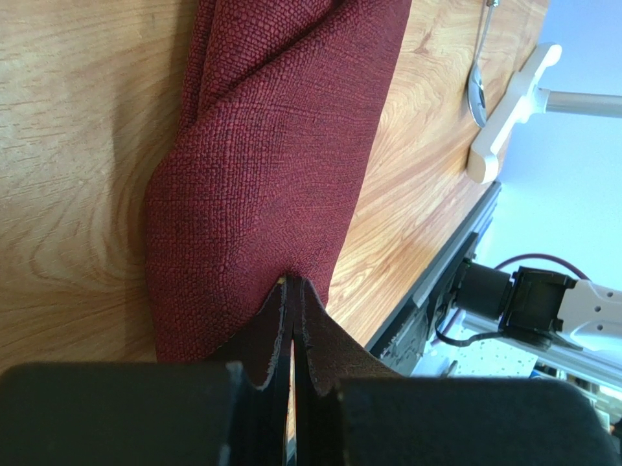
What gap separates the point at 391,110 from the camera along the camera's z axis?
21.6 cm

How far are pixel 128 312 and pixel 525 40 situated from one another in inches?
22.58

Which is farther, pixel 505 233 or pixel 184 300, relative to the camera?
pixel 505 233

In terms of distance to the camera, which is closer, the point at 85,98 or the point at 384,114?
the point at 85,98

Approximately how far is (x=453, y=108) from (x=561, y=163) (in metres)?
0.500

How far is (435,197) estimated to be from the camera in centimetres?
35.8

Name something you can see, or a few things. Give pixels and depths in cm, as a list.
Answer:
- spoon [478,93]: 33.9 cm
- desk [1,194]: 7.1 cm
- case [273,175]: 11.4 cm

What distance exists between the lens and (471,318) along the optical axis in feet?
1.973

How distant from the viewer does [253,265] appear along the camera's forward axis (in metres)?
0.118

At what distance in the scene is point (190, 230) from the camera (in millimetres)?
99

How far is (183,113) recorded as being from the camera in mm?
99

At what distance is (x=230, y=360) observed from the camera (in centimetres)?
8.0

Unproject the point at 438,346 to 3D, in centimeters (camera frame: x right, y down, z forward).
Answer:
(18.9, 17.0, 63.3)

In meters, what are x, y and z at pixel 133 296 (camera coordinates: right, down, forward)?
(-0.045, 0.016, 0.104)

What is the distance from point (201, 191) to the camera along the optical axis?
97 mm

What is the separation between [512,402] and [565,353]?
0.874 meters

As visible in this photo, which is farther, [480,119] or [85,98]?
[480,119]
